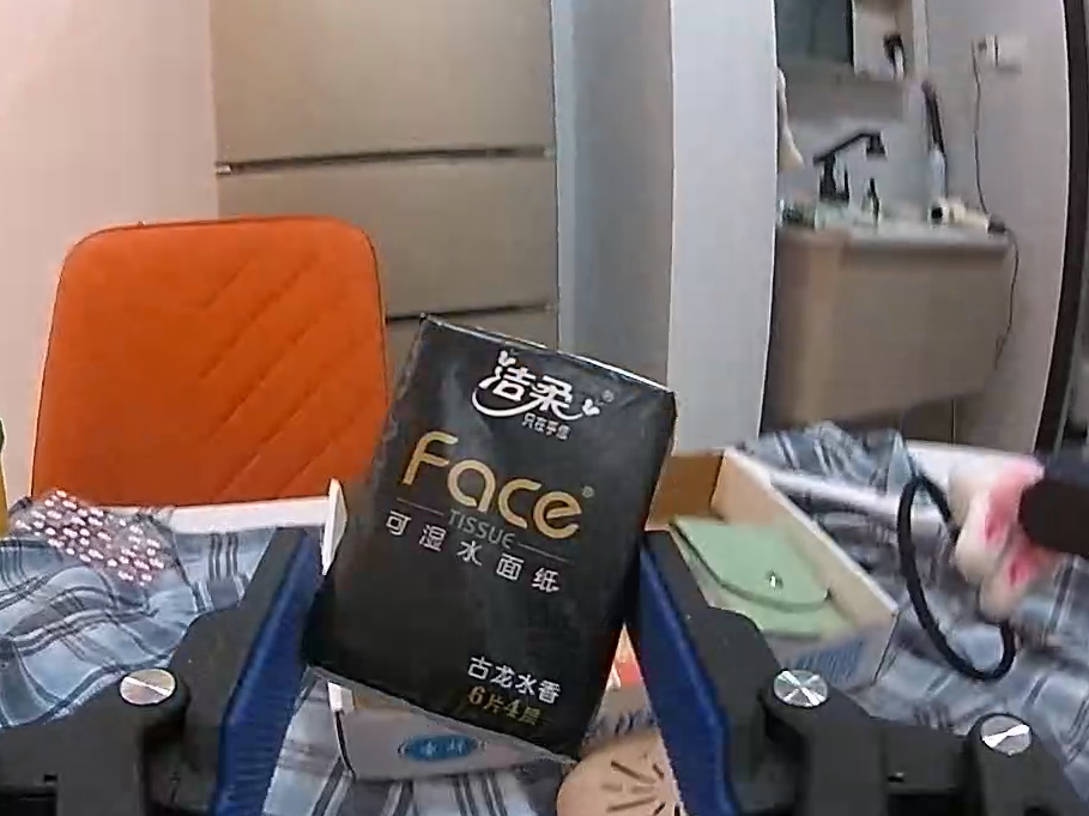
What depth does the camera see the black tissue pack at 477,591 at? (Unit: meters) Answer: 0.108 meters.
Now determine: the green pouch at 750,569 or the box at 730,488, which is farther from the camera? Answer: The box.
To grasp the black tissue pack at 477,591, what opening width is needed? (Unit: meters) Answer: 0.044 meters.
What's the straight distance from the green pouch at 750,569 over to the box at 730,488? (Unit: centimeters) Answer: 11.4 centimeters.
